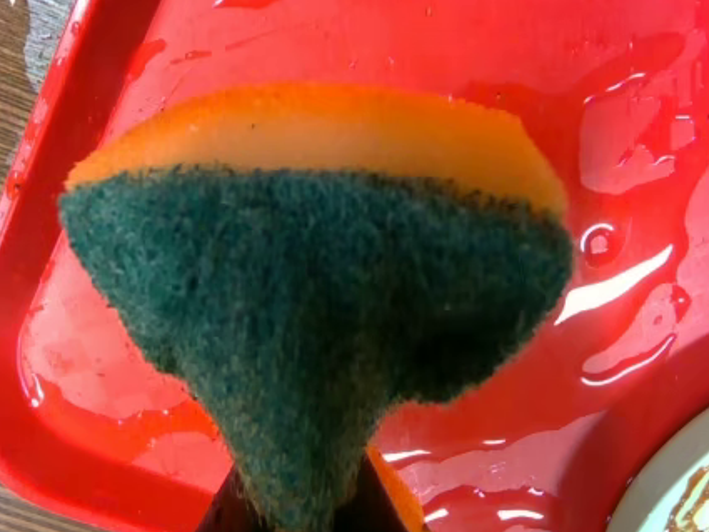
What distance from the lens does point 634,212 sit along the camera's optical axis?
6.86 inches

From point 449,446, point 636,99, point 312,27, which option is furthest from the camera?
point 449,446

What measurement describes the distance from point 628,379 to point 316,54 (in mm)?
153

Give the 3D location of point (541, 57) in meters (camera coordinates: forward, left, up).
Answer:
(0.152, -0.050, 0.057)

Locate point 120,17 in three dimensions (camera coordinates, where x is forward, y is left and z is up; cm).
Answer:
(12.2, 5.5, 5.9)

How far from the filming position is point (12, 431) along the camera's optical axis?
154mm

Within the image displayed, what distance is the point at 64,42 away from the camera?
11.6 centimetres

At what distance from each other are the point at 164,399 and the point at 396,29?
5.10 inches

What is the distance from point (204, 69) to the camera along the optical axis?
137mm

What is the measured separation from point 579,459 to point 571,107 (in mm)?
129

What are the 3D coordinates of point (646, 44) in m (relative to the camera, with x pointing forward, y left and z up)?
(0.156, -0.080, 0.061)

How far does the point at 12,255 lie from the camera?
0.134m

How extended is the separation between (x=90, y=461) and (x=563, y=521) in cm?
17.8

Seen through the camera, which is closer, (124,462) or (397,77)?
(397,77)

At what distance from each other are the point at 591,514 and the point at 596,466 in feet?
0.079

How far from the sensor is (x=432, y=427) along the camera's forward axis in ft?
0.627

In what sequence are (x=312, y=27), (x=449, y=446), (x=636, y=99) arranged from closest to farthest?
1. (x=312, y=27)
2. (x=636, y=99)
3. (x=449, y=446)

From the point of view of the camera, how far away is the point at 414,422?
18.9 cm

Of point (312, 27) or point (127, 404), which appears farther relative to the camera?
point (127, 404)

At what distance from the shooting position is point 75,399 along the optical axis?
163 mm

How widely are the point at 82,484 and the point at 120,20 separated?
0.452 ft

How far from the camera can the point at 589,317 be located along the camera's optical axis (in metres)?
0.185
